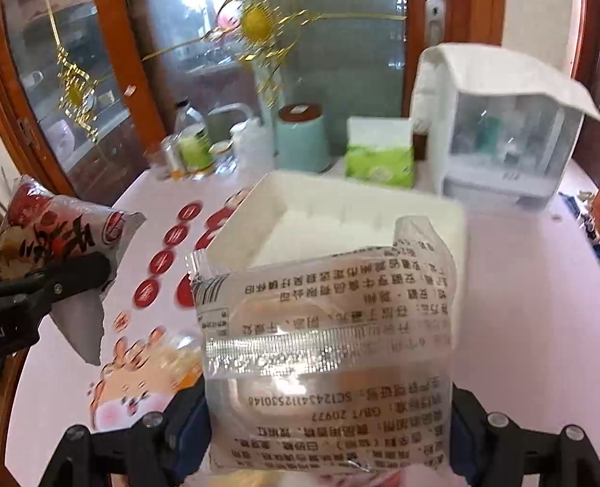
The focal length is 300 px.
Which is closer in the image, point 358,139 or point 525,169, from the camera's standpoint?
point 525,169

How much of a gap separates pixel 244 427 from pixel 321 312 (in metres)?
0.047

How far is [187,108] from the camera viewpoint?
0.556 metres

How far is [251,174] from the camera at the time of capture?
0.626 metres

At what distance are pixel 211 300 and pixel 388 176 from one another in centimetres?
47.4

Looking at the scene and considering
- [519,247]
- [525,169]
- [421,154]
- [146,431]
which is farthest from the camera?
[421,154]

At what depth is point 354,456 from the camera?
7.3cm

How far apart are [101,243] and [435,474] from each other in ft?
1.140

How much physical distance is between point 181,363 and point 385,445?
0.299 metres

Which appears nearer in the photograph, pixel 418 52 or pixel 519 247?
pixel 519 247

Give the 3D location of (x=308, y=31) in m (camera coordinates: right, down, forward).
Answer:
(0.007, -0.420, 0.470)

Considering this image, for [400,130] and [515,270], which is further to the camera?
[400,130]

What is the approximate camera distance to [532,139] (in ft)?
1.118

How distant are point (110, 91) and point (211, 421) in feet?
6.101

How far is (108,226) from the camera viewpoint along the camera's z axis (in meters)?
0.122

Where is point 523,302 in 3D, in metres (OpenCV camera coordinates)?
(0.323, 0.076, 0.331)

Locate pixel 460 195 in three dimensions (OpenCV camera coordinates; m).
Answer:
(0.273, -0.091, 0.451)

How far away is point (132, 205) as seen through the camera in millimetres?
639

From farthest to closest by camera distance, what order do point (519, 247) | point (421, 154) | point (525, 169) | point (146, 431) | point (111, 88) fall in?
1. point (111, 88)
2. point (421, 154)
3. point (519, 247)
4. point (525, 169)
5. point (146, 431)

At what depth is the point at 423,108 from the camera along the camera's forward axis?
0.475m

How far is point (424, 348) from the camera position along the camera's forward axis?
0.254 ft

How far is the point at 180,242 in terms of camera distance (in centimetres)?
51.0

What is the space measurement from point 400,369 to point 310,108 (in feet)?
1.772
